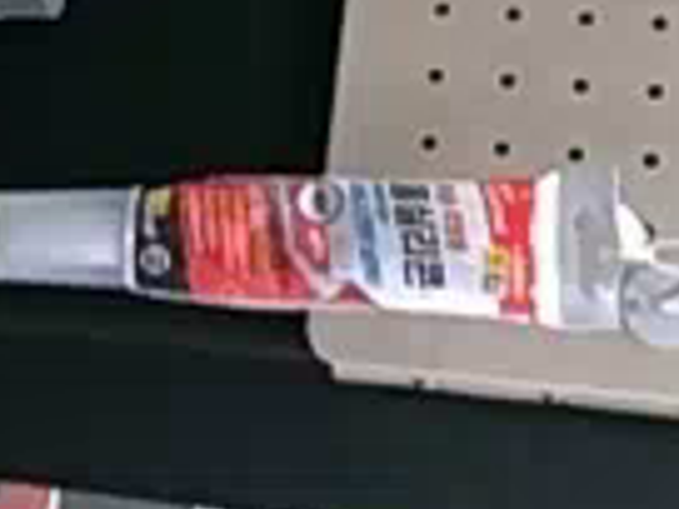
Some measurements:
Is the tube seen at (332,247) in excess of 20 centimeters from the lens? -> yes
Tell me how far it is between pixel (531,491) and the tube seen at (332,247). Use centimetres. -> 16.6 centimeters
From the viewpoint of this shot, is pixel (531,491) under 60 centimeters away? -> yes
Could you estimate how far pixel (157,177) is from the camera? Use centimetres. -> 47.7 centimeters
